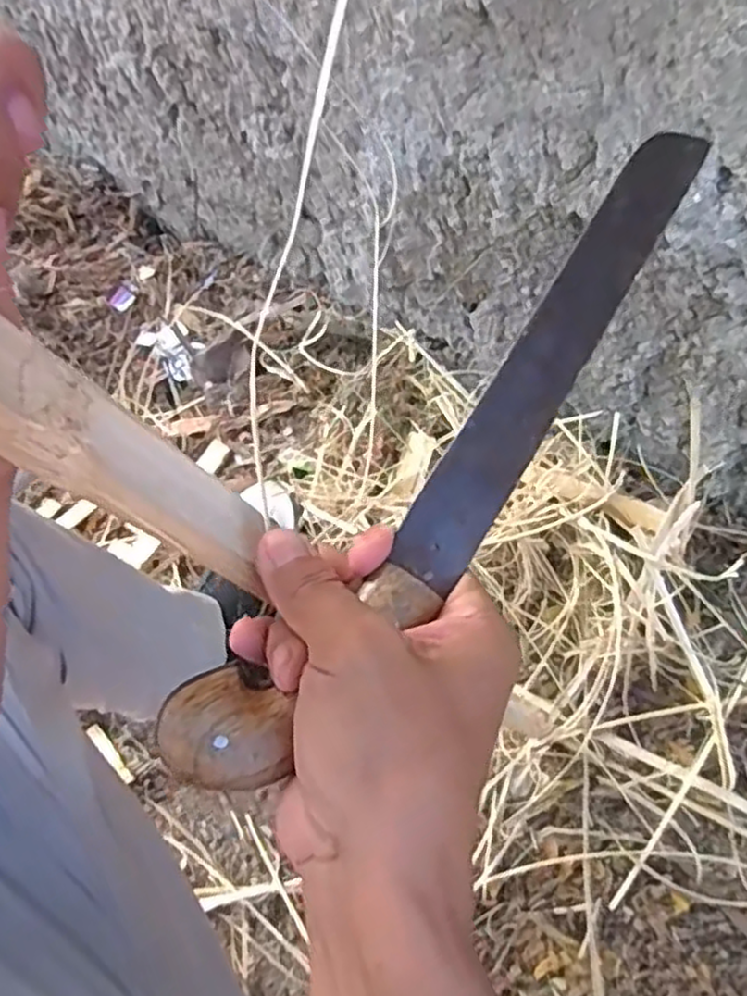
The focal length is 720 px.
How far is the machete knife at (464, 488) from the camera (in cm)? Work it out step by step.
Edges: (710, 146), (172, 776)
Actual span across the line of sight ≈ 31.3 cm
Span in the image = √((710 - 172)² + (776 - 146)²) = 828 px
Depth = focal length × actual span / span in the image = 720 × 31.3 / 828 = 27.2 cm
